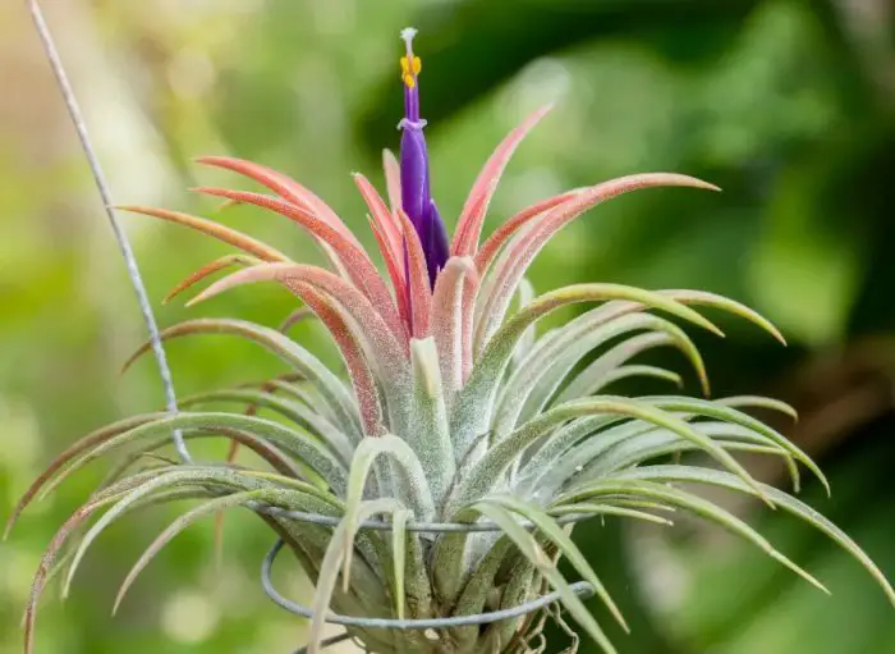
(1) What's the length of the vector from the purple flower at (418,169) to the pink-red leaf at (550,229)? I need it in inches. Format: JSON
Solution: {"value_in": 0.7}
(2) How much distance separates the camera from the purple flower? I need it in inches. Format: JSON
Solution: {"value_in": 7.6}
